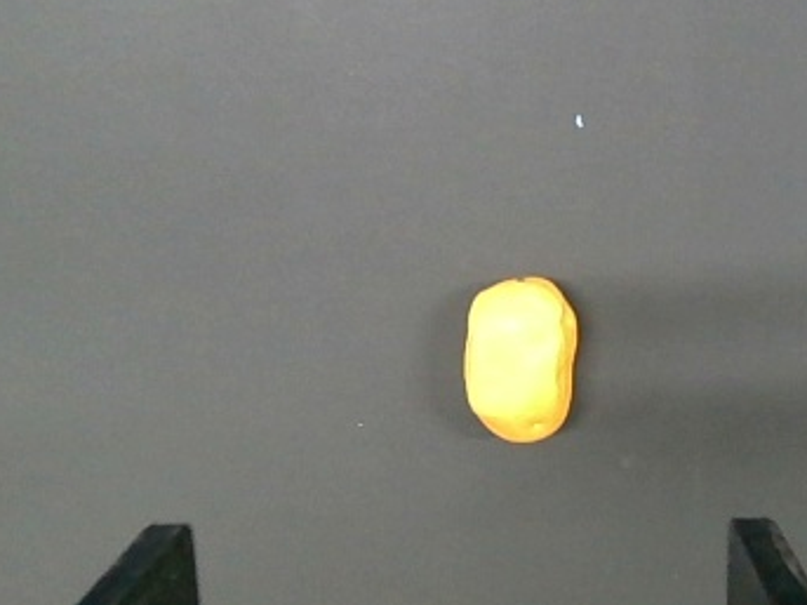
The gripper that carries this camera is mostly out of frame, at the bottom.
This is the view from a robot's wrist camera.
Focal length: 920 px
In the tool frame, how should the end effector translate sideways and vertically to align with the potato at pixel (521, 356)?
0.9cm right, then 2.8cm down.
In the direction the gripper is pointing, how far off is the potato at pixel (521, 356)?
31.0cm.
